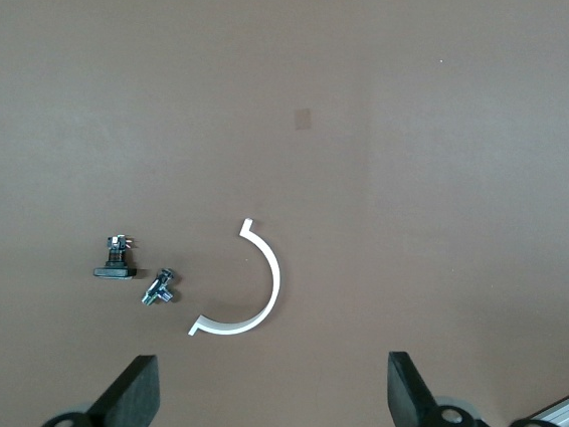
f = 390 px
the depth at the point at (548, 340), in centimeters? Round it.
56 cm

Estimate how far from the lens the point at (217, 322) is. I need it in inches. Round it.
24 in

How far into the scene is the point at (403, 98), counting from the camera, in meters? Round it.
0.56 m

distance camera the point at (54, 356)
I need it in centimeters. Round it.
62 cm

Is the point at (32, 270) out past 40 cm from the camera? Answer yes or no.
yes

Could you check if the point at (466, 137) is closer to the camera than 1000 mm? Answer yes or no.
yes

